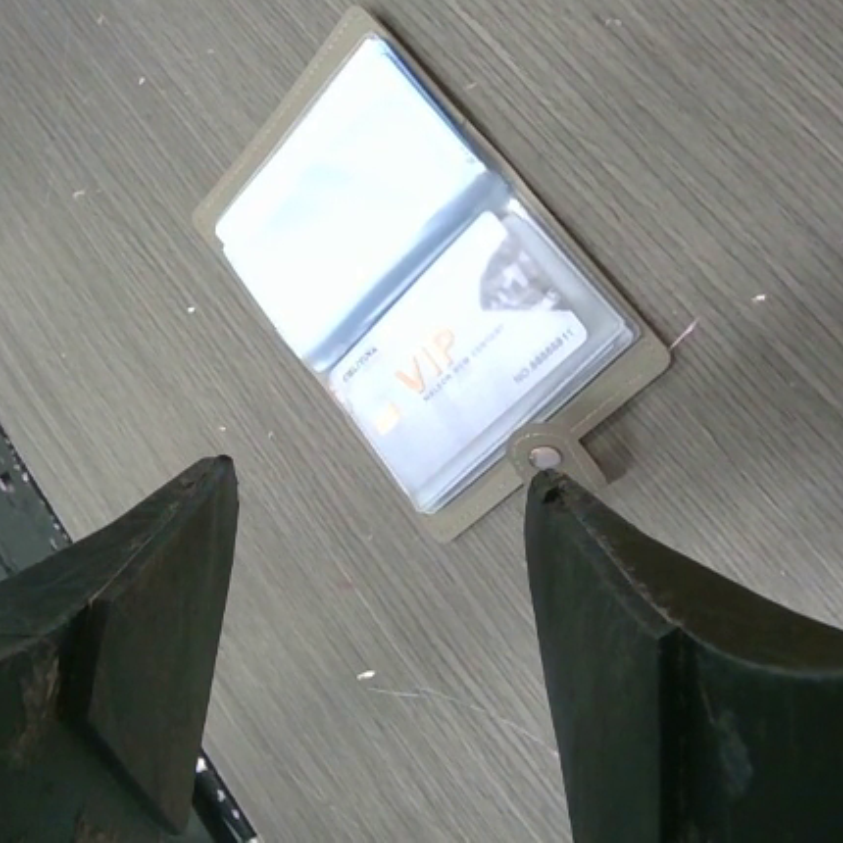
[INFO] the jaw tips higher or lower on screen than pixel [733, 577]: higher
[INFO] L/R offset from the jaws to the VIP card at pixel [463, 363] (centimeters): 2.6 to the right
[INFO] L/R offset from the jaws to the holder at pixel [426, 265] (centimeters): 1.4 to the right
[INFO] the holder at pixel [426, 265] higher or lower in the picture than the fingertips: higher
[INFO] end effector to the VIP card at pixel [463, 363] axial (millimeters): 101
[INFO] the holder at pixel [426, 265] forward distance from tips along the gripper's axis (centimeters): 12.8
